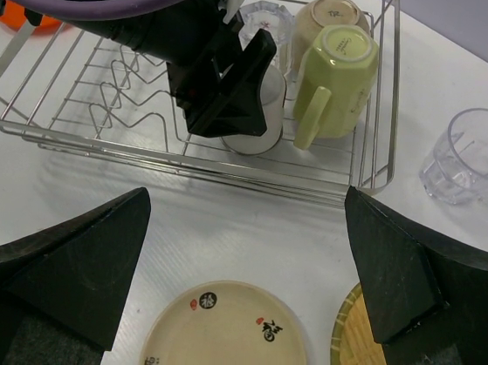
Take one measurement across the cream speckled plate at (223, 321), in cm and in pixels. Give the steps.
Real span ≈ 13.6 cm
Edge pixels: (154, 323), (297, 323)
Apparent span = 297 - 154 = 143 px
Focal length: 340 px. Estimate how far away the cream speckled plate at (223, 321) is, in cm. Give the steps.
Distance from the camera = focal length × real span / apparent span = 340 × 13.6 / 143 = 32.3 cm
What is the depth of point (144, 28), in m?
0.221
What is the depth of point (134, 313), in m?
0.341
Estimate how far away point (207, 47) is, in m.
0.244
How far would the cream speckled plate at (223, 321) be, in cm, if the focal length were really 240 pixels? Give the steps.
Distance from the camera = focal length × real span / apparent span = 240 × 13.6 / 143 = 22.8 cm
